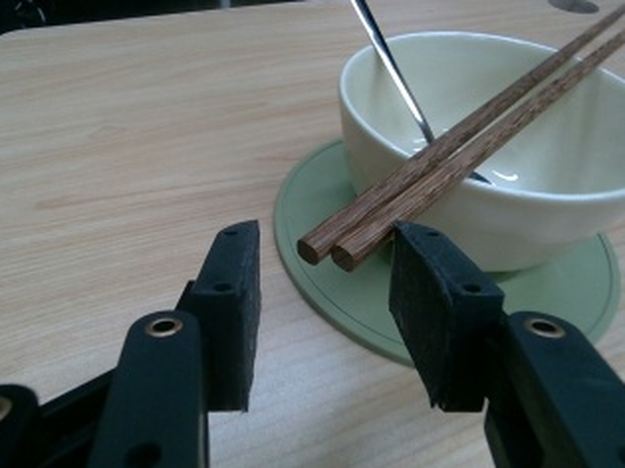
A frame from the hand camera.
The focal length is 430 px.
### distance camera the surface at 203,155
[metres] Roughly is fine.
Somewhere near 0.24 m.

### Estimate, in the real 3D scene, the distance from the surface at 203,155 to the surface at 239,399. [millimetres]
Estimated: 189 mm.

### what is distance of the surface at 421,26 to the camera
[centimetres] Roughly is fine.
Approximately 40 cm.

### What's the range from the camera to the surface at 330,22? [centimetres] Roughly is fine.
About 39 cm.

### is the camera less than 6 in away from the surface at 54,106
No

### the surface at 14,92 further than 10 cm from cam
Yes

